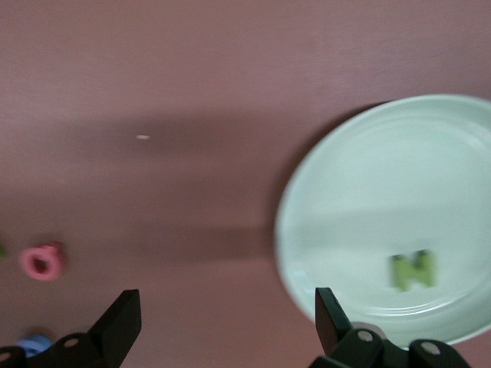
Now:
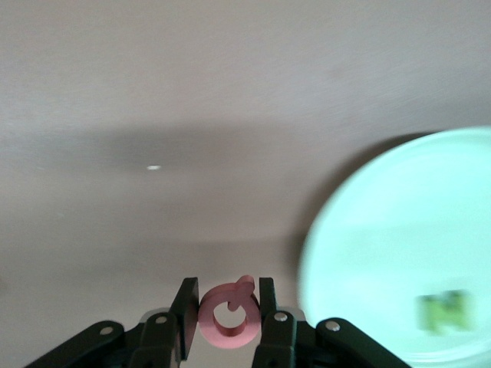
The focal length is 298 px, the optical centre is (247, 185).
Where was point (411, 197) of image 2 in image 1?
[380, 163]
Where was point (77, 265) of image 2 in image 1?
[77, 228]
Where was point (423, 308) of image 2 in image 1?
[392, 267]
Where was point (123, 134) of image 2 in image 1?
[114, 106]
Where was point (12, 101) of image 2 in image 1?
[13, 77]
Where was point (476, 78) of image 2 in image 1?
[441, 49]
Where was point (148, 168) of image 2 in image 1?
[137, 137]
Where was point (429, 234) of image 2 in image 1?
[397, 198]
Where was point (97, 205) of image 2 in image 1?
[93, 172]
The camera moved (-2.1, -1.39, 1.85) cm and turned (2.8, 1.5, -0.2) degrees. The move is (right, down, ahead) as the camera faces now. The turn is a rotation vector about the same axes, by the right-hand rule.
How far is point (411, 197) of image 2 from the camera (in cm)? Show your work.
Same point in image 1: (380, 163)
Lens distortion: small
Without the rotation = (380, 163) rotated by (-2.8, -1.5, 0.2) degrees = (370, 178)
Shift in x = 370 - 411 = -41 px
Pixels from centre = 370 - 247 = 123 px
Depth = (focal length × move right - pixels from centre × move ahead) / shift = (298 × (-2.1) - 123 × 1.85) / (-41) = (-625.8 - 227.55) / (-41) = -853.35 / (-41) = 20.8 cm
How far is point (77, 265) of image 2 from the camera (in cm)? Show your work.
Same point in image 1: (77, 228)
Lens distortion: small
Without the rotation = (77, 228) rotated by (-2.8, -1.5, 0.2) degrees = (65, 243)
Shift in y = 243 - 265 = -22 px
Pixels from centre = 243 - 185 = 58 px
Depth = (focal length × move down - pixels from centre × move ahead) / shift = (298 × (-1.39) - 58 × 1.85) / (-22) = (-414.22 - 107.3) / (-22) = -521.52 / (-22) = 23.7 cm
